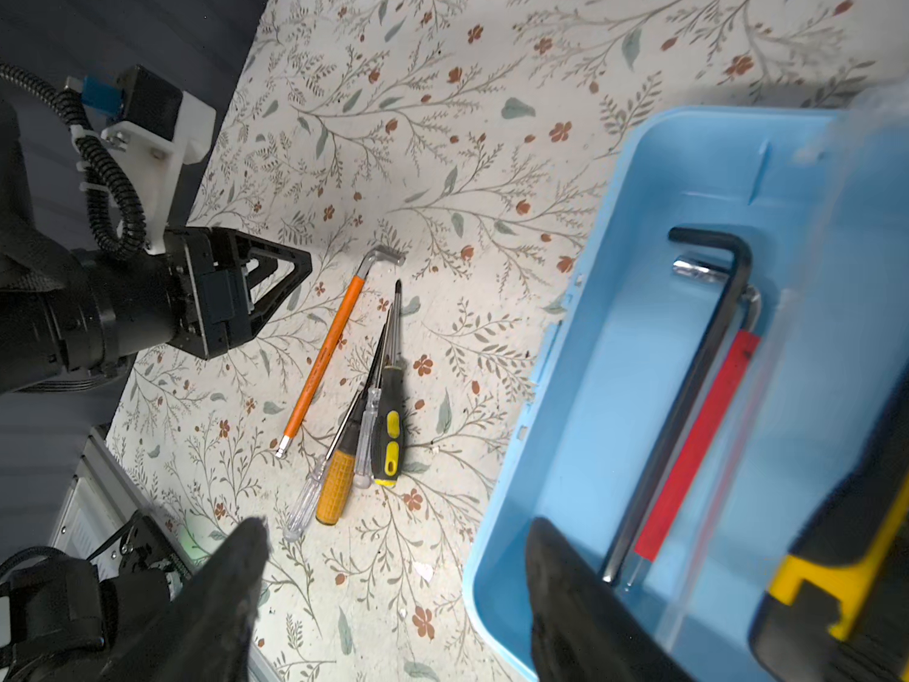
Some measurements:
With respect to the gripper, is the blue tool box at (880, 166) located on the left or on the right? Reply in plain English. For alignment with the blue tool box at (880, 166), the direction of travel is right.
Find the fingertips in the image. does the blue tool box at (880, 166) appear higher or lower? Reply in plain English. The blue tool box at (880, 166) is higher in the image.
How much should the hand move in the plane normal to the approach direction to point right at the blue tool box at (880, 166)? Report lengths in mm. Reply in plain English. The in-plane displacement from the gripper axis to the blue tool box at (880, 166) amounts to 214 mm right and 59 mm up.
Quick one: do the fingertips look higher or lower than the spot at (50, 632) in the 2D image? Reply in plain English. In the 2D image, the fingertips appear higher than the spot at (50, 632).
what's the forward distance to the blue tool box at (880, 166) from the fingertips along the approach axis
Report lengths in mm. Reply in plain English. Ignoring sideways offset, the blue tool box at (880, 166) is ahead of the fingertips along the tool axis by 121 mm.
